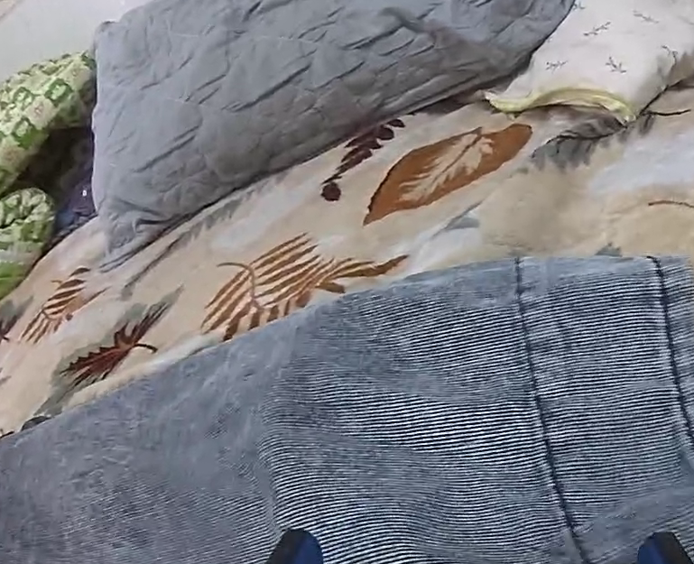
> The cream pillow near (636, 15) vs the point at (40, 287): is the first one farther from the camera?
no
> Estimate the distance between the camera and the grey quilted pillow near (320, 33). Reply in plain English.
21 in.
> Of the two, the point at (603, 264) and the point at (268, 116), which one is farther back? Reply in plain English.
The farther one is the point at (268, 116).
